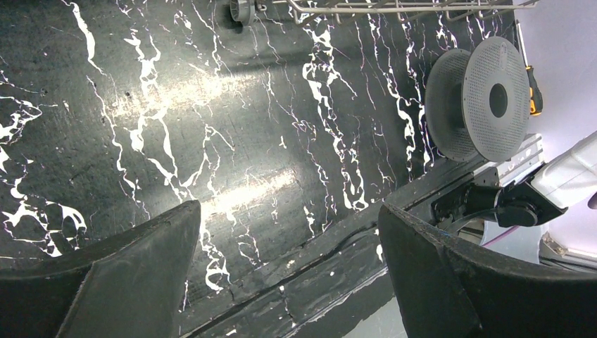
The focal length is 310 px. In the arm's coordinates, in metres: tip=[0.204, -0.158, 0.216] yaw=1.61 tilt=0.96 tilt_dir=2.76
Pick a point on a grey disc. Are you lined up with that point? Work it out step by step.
Grey disc: at (479, 98)
Where the gripper would land, going straight down: (195, 183)
Error right in the picture: about 0.404 m
Error up in the picture: about 0.120 m
Picture right, in the arm's axes = (cos(yaw), sin(yaw)) = (cos(1.61), sin(1.61)) = (-0.039, 0.999)
Picture up, in the arm's axes = (-sin(yaw), cos(yaw)) = (-0.999, -0.039)
Move = error right * picture right + error up * picture up = 0.404 * (-0.039, 0.999) + 0.120 * (-0.999, -0.039) = (-0.136, 0.399) m
Target = tip + move = (0.204, -0.158) + (-0.136, 0.399) = (0.068, 0.241) m
Distance to move = sqrt((-0.136)^2 + 0.399^2) = 0.422 m
Lined up (within 0.02 m)? 0.422 >= 0.02, so no
